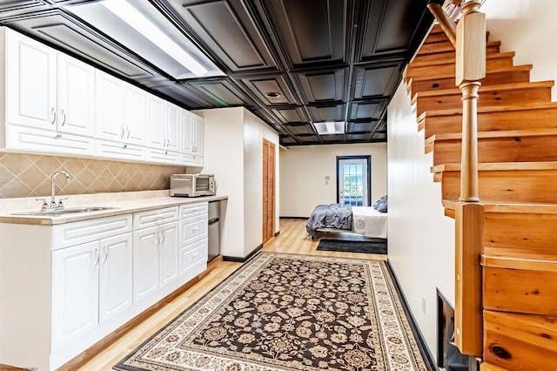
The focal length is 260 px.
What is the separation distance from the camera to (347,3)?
1.73 m

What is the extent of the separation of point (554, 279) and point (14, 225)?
109 inches

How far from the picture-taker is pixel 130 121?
8.91ft

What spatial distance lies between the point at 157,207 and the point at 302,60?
202cm

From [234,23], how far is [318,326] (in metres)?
2.52

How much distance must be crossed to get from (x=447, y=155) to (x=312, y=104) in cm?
268

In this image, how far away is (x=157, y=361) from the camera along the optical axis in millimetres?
1759

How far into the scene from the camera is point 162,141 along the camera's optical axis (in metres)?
3.19

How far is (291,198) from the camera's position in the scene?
8.53 m

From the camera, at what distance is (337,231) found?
17.7 feet

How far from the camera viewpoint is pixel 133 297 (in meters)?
2.23

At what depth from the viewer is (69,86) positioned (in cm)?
209

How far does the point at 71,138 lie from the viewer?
2.13 m

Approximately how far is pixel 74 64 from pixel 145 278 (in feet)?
6.27

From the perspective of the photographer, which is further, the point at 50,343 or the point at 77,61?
the point at 77,61

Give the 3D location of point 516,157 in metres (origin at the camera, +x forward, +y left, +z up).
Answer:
(1.41, -1.29, 0.15)

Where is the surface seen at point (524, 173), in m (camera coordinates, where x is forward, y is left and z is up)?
(1.19, -1.13, 0.05)

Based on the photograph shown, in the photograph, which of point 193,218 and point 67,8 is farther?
point 193,218

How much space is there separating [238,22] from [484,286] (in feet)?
6.98

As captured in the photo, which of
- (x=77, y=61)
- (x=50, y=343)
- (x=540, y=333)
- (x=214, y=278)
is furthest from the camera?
(x=214, y=278)

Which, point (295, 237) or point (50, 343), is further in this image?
point (295, 237)

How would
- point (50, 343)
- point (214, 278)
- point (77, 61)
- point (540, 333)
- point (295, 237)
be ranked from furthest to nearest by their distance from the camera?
point (295, 237)
point (214, 278)
point (77, 61)
point (50, 343)
point (540, 333)

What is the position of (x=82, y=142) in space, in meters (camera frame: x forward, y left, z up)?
(2.22, 1.67, 0.37)
